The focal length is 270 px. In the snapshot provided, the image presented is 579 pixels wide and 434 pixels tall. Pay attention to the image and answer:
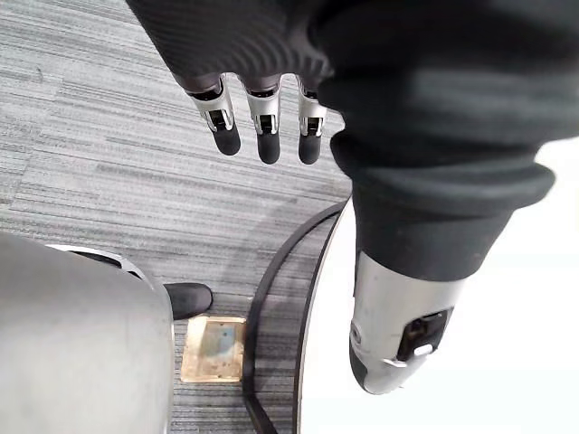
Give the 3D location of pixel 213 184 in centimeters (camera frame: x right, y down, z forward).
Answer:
(-18.8, -9.1, 61.7)

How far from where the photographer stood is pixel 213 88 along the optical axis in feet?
0.422

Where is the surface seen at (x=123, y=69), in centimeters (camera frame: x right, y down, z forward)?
(-40.3, -36.3, 63.6)

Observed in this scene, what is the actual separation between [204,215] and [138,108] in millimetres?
292

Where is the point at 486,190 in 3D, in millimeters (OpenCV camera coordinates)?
(37, -7, 53)

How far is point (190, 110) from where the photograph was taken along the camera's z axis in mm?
650

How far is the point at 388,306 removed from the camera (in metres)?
0.077

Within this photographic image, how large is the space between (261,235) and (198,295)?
183 mm

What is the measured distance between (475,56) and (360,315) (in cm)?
7.1

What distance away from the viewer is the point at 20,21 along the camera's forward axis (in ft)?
1.985

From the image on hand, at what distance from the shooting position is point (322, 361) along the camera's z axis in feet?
0.761

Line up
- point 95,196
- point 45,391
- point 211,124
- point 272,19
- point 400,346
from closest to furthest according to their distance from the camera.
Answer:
point 272,19, point 400,346, point 45,391, point 211,124, point 95,196

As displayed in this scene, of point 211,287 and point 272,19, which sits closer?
point 272,19

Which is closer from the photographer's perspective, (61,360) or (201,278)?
(61,360)

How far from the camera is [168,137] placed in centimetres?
61.9

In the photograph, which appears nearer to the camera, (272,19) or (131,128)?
(272,19)

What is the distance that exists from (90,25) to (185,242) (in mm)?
578

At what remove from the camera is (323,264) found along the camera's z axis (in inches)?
10.08

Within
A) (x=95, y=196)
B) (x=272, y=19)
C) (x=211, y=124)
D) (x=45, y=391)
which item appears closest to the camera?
(x=272, y=19)

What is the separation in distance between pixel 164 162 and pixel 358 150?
63.2 centimetres

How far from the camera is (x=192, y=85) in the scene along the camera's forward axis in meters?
0.115

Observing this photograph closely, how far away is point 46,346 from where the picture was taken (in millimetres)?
118

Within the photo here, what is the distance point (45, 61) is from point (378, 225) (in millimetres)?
864
